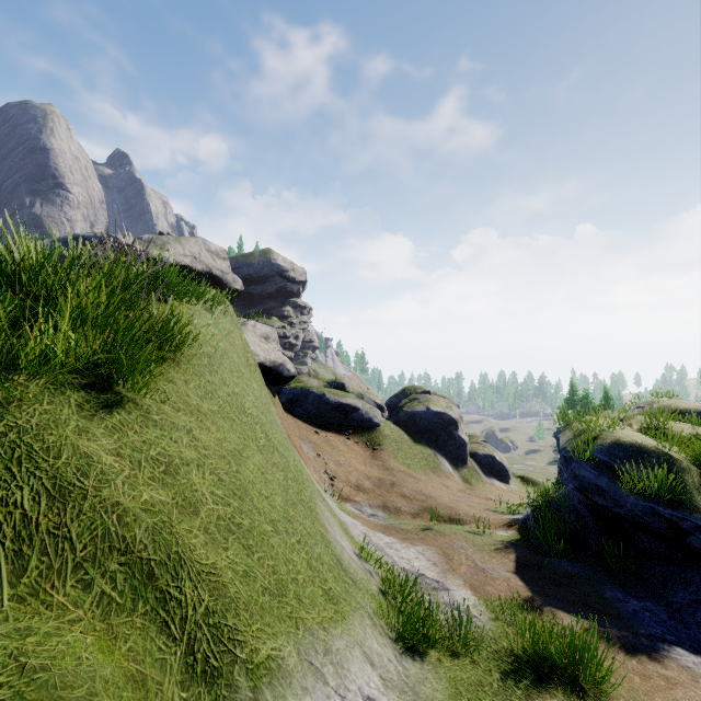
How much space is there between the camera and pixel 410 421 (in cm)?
2483

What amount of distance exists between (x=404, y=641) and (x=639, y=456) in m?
7.10

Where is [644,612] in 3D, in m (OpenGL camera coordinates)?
(5.57, -4.97, -6.64)

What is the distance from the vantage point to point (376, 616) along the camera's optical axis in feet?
17.6

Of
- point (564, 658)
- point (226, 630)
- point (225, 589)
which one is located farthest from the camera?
point (564, 658)

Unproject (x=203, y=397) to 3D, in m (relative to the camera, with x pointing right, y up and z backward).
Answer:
(-2.09, -0.66, -4.98)

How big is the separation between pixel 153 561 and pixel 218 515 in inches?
31.0

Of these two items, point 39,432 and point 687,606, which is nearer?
point 39,432

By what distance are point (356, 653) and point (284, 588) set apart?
1.38m

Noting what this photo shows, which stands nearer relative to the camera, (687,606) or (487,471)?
(687,606)

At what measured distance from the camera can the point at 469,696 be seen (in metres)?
4.67

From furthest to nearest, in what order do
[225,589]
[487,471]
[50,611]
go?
[487,471] > [225,589] > [50,611]

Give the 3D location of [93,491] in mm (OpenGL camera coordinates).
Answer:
(-1934, -1060, -2639)

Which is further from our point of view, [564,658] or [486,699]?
[564,658]

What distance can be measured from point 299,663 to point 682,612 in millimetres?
7932

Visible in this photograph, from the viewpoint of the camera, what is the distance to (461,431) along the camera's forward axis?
26.3 m

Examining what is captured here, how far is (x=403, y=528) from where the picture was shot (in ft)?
35.2

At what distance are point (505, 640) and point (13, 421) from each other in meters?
7.33

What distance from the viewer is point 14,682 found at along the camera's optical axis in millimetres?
1633

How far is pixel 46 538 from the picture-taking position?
2.32m

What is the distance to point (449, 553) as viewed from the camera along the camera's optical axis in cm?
896

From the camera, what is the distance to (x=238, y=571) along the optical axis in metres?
3.11

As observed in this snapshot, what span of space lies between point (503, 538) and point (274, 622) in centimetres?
1032
